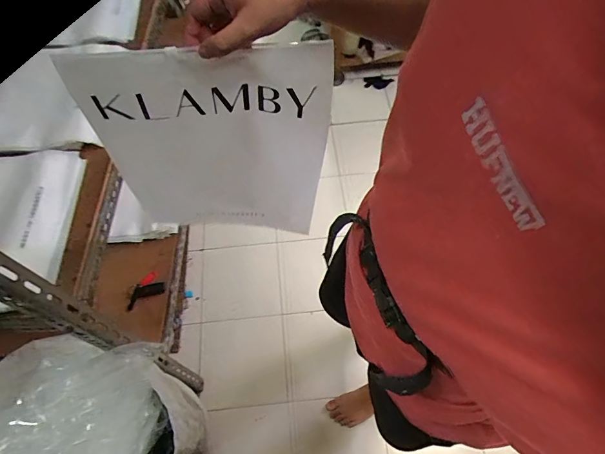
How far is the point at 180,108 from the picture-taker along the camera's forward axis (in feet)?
1.582

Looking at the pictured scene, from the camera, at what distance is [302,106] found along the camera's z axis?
0.482 m

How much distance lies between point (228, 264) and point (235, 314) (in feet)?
0.669

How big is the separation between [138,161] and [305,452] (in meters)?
1.107

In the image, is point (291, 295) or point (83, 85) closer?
point (83, 85)

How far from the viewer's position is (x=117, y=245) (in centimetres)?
116.9

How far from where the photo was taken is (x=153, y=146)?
54.3cm

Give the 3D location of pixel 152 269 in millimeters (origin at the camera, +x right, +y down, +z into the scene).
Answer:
(-428, 122, 1119)

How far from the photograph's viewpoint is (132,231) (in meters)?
1.183

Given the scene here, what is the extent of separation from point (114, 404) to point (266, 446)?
0.739 meters

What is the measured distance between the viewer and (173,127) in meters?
0.514

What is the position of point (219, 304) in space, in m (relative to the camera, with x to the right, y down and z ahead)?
(-0.329, 0.308, 1.554)

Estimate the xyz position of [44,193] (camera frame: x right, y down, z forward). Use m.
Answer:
(-0.490, -0.063, 0.743)

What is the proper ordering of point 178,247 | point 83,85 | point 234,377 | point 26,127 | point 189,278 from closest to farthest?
point 83,85
point 26,127
point 178,247
point 234,377
point 189,278

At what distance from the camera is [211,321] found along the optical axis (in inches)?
60.19

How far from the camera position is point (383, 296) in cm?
38.6

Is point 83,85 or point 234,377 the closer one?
point 83,85

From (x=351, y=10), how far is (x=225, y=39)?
17.1 centimetres

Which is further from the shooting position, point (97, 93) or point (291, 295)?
point (291, 295)

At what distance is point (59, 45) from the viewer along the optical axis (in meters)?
1.184

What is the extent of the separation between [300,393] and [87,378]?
797 millimetres

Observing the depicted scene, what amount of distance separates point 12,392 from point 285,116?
2.843 ft

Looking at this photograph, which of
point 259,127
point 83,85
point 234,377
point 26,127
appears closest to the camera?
point 83,85
